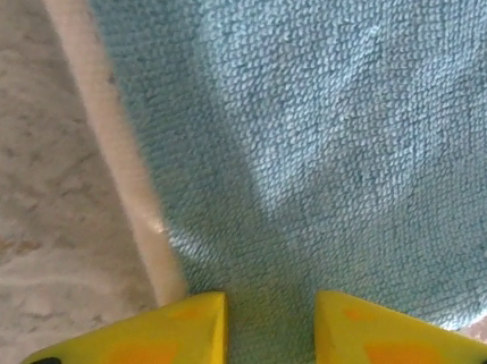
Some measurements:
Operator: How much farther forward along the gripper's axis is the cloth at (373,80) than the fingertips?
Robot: About 1.7 centimeters
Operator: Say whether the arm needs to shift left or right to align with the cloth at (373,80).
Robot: Right
